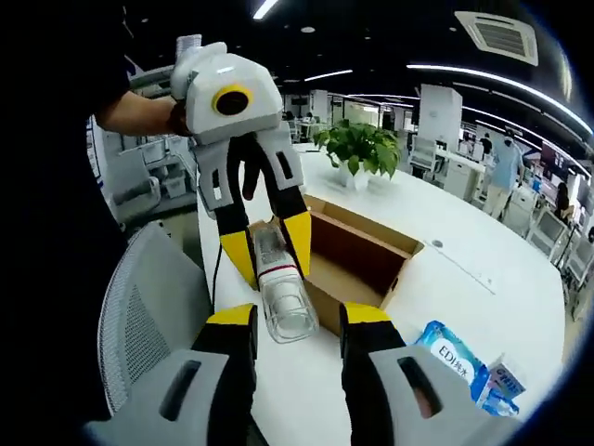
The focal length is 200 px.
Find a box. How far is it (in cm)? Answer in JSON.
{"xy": [359, 255], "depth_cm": 38.6}
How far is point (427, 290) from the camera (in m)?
0.340
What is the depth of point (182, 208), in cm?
240.2
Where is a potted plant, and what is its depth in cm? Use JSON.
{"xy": [359, 149], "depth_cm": 69.3}
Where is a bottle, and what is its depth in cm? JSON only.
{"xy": [291, 318], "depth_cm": 9.1}
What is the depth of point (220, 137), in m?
0.140
